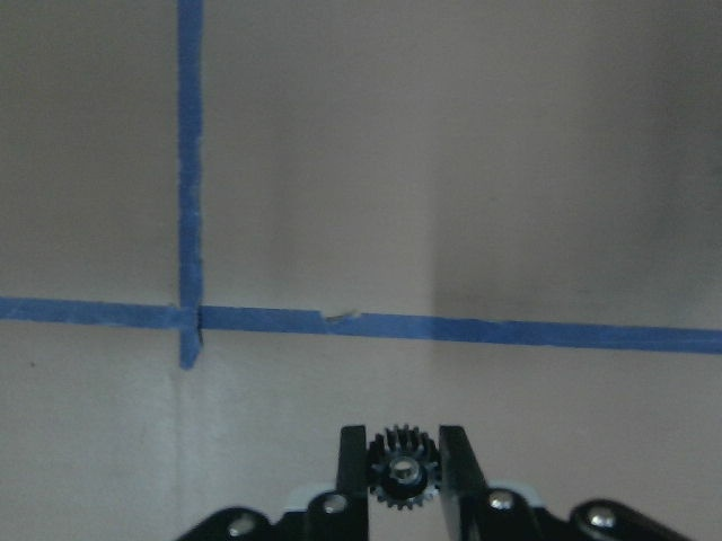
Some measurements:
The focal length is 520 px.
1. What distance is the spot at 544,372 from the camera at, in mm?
217 mm.
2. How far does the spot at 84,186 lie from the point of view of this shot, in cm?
21.7 cm.
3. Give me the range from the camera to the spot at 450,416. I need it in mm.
222 mm.
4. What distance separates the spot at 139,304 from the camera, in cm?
22.1 cm.
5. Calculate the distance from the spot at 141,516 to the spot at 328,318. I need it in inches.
4.9 in.
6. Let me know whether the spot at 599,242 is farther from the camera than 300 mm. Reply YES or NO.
NO.
